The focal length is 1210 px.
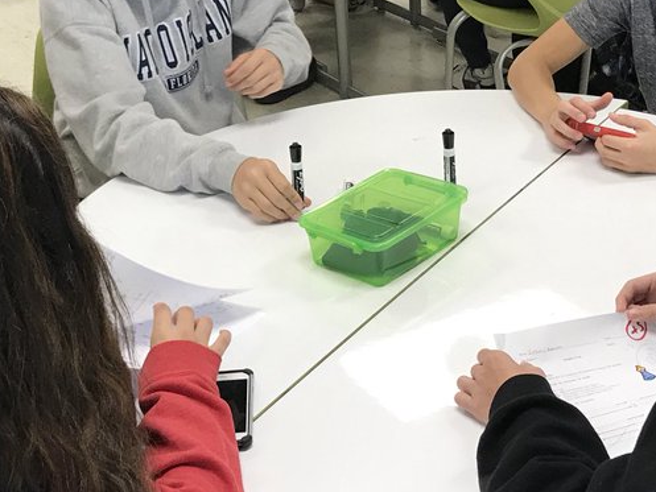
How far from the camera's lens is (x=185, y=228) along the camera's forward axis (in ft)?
5.48

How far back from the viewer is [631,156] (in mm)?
1716

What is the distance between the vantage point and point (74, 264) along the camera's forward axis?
97 cm

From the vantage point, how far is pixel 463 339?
1379 mm

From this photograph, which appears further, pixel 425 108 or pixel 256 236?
pixel 425 108

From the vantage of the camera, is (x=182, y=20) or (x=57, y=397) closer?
(x=57, y=397)

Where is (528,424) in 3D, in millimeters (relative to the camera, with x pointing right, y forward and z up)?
(185, 1131, -164)

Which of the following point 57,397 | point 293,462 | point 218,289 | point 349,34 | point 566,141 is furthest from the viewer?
point 349,34

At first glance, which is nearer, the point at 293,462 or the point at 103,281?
the point at 103,281

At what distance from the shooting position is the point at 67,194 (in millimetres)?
955

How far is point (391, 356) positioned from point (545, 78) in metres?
0.78

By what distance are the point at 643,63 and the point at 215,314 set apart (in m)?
1.12

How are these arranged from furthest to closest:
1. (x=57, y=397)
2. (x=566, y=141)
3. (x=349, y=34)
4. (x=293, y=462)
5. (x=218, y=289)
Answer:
(x=349, y=34), (x=566, y=141), (x=218, y=289), (x=293, y=462), (x=57, y=397)

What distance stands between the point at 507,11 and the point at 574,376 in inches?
83.0

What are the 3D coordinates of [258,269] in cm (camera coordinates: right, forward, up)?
(-9, 155, -3)

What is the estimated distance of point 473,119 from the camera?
1.96 m

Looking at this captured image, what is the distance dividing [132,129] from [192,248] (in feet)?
0.92

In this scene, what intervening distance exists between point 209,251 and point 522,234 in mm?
413

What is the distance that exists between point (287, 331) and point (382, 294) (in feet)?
0.46

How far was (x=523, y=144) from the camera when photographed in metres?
1.86

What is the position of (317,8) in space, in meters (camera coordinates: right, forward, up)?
(-0.04, 4.68, 0.93)

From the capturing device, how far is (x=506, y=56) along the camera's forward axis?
10.1 ft

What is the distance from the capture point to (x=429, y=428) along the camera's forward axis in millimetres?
1239
